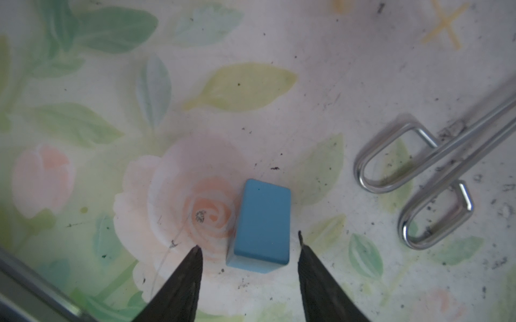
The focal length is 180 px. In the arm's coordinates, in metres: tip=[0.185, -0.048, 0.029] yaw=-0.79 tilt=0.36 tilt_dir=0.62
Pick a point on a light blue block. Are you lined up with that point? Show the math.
Light blue block: pixel (261, 225)
Going straight down, the gripper lands at: (250, 259)
Error right in the image: about 0.006 m
Error up in the image: about 0.016 m
Image right, in the arm's axes = (cos(yaw), sin(yaw)) = (cos(-0.79), sin(-0.79)) = (0.704, -0.710)
Image up, in the arm's axes = (-sin(yaw), cos(yaw)) = (0.710, 0.704)
Move = error right * image right + error up * image up = 0.006 * (0.704, -0.710) + 0.016 * (0.710, 0.704) = (0.016, 0.007) m
Target = tip + move = (0.185, -0.048) + (0.016, 0.007) = (0.201, -0.041) m
Length of the move = sqrt(0.016^2 + 0.007^2) = 0.017 m
Lined up (within 0.02 m)? 0.017 < 0.02, so yes
